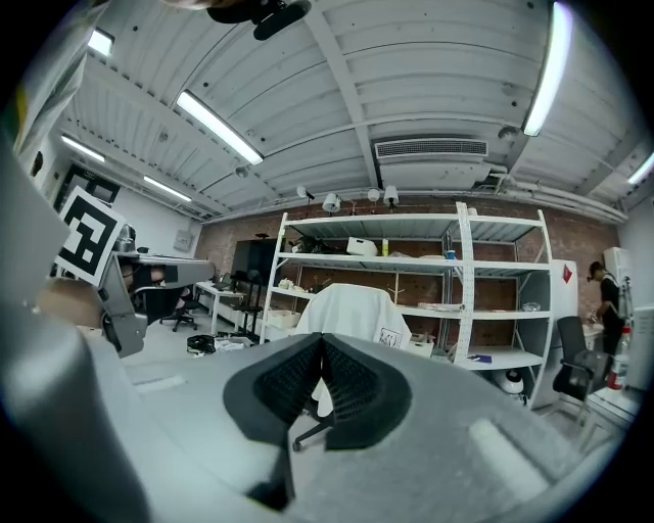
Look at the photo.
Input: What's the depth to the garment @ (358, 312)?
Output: 64 centimetres.
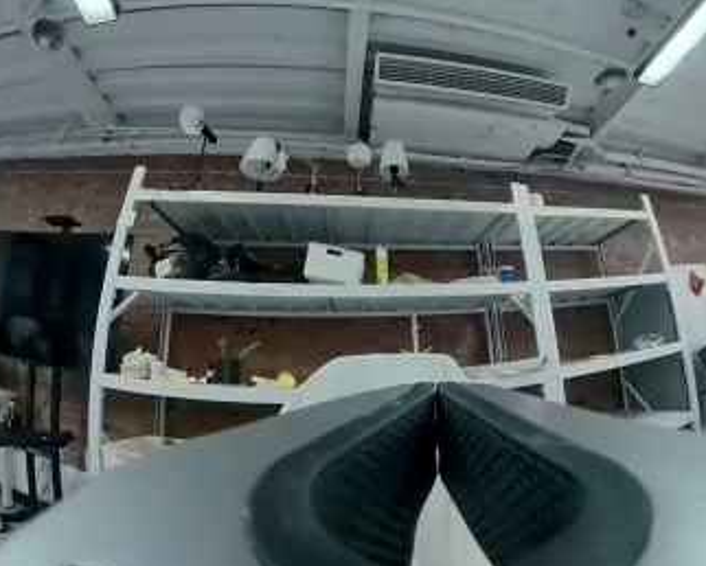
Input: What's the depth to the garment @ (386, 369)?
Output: 67 centimetres.
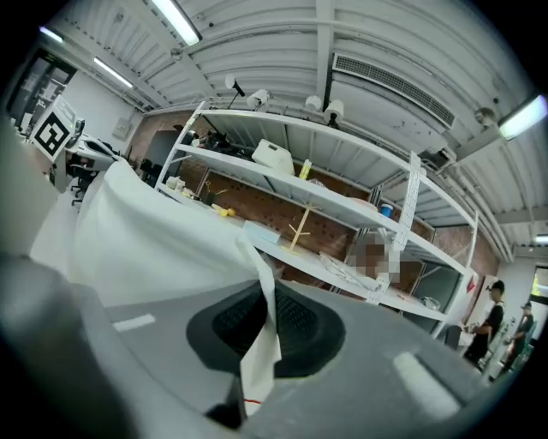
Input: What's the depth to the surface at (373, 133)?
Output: 110 centimetres.
